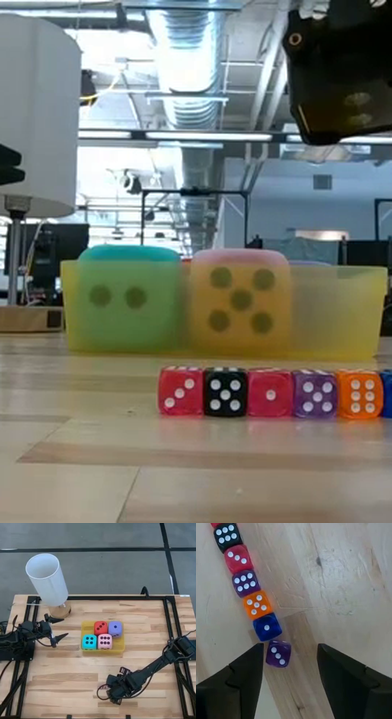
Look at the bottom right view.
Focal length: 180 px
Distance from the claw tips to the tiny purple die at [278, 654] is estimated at 0.9 centimeters.
